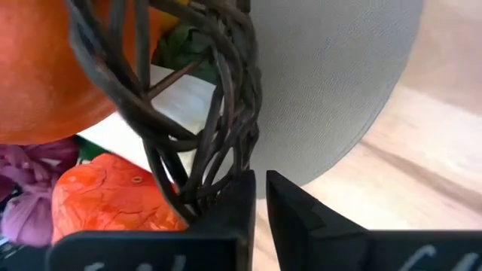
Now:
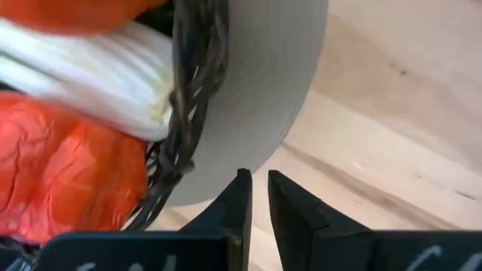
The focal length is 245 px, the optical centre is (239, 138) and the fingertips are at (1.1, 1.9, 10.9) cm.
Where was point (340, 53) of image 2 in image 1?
[442, 42]
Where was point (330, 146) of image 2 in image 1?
[419, 144]
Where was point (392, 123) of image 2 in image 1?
out of view
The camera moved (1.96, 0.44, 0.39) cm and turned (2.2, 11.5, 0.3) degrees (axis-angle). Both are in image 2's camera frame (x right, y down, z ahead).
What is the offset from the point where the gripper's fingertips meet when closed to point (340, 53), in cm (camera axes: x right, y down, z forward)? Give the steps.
Same point in image 1: (442, 42)
Lens distortion: small
With the camera's turn undone = (442, 42) rotated by (-2.2, -11.5, -0.3) degrees = (368, 63)
Parallax in x = 368 − 340 = 28 px
Pixels from centre = 368 − 239 = 129 px
Depth = (focal length × move right − pixels from centre × move ahead) ÷ parallax = (245 × 1.96 − 129 × 0.39) ÷ 28 = (480.2 − 50.31) ÷ 28 = 429.89 ÷ 28 = 15.4 cm
Right of the camera = (x − centre x) × depth ÷ focal length = (340 − 239) × 15.4 ÷ 245 = 6.3 cm
Down from the camera = (y − centre y) × depth ÷ focal length = (53 − 138) × 15.4 ÷ 245 = -5.3 cm
From the fingertips = (right, down, depth) − fingertips = (6.3, -5.3, 15.4) − (1.1, 1.9, 10.9) = (5.2, -7.2, 4.5) cm
Between the fingers? no
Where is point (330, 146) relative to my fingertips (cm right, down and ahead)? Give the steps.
Same point in image 1: (419, 144)
Lens distortion: small, but the point shifts too little to triangulate reliably
Estimated depth ≈ 18.3 cm
Right of the camera = (x − centre x) × depth ÷ focal length = (330 − 239) × 18.3 ÷ 245 = 6.8 cm
Down from the camera = (y − centre y) × depth ÷ focal length = (146 − 138) × 18.3 ÷ 245 = 0.6 cm
From the fingertips = (right, down, depth) − fingertips = (6.8, 0.6, 18.3) − (1.1, 1.9, 10.9) = (5.7, -1.3, 7.4) cm
Between the fingers? no
